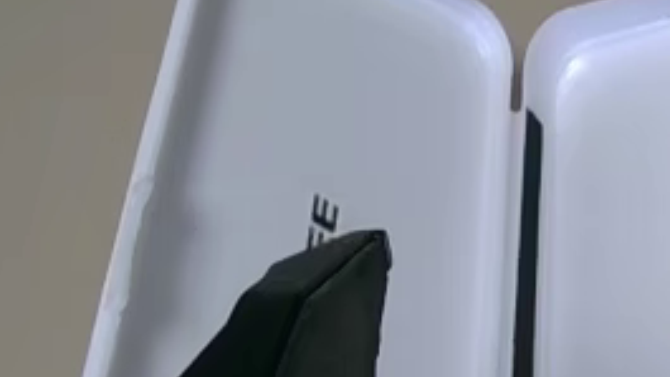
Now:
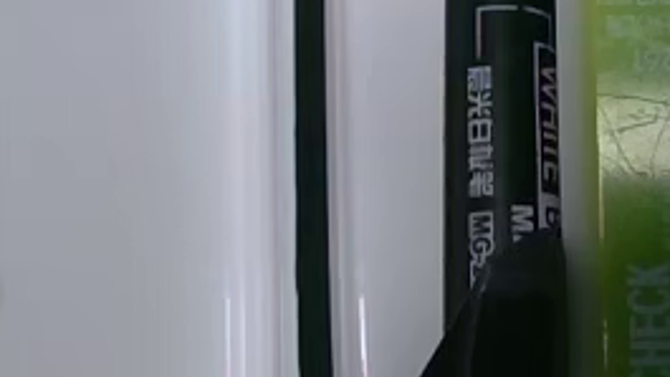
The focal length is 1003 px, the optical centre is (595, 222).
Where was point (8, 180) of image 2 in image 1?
hidden
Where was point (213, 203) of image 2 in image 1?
[463, 298]
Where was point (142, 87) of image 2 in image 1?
[428, 222]
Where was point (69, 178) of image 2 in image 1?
hidden
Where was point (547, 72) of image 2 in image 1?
out of view
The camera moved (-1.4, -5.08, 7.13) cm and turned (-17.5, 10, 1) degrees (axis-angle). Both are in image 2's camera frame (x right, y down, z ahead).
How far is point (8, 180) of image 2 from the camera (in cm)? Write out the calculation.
Match in image 1: hidden, so can't triangulate
Depth ~ 13.7 cm
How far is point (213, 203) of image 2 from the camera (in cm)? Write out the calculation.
Match in image 1: (463, 298)
Lens distortion: small
Corrected for the turn = (463, 298) rotated by (17.5, -10, -1) degrees = (271, -13)
Parallax in y = -13 - 203 = -216 px
Pixels from centre = -13 - 222 = -235 px
Depth = (focal length * move down - pixels from centre * move ahead) / parallax = (1003 * (-5.08) - (-235) * 7.13) / (-216) = (-5095.24 - (-1675.55)) / (-216) = -3419.69 / (-216) = 15.8 cm
